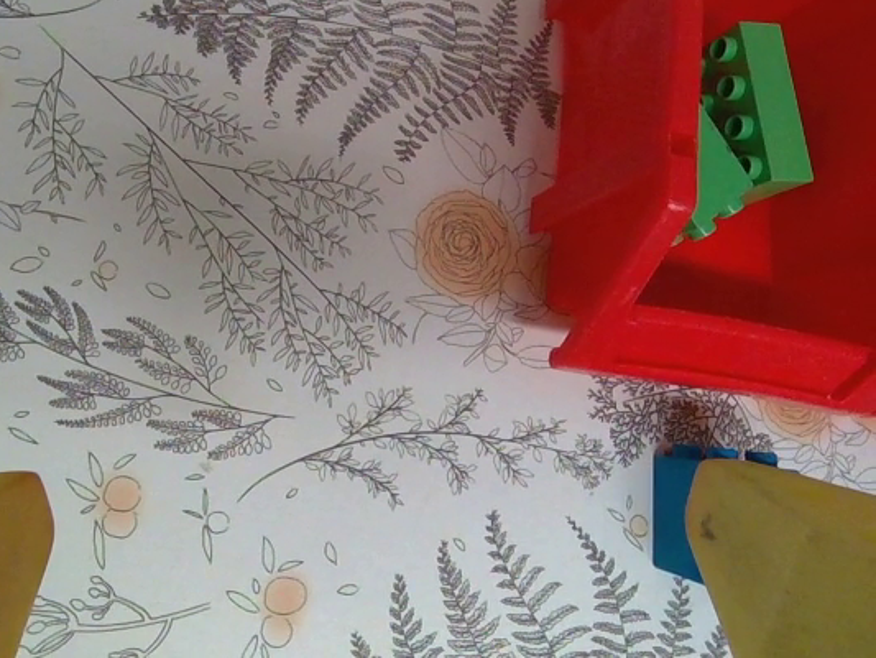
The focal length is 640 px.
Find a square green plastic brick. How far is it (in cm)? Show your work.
Location: (746, 78)
Edge pixels: (734, 28), (771, 195)
Apparent span = √((771 − 734)² + (195 − 28)²) = 171 px
True span ≈ 6.6 cm
Distance = focal length × true span / apparent span = 640 × 6.6 / 171 = 24.7 cm
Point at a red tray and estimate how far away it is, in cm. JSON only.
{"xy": [765, 305], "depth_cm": 25.4}
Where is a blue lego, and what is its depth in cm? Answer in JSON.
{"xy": [673, 468], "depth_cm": 22.3}
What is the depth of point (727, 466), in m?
0.09
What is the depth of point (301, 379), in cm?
20.8
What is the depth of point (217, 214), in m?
0.21
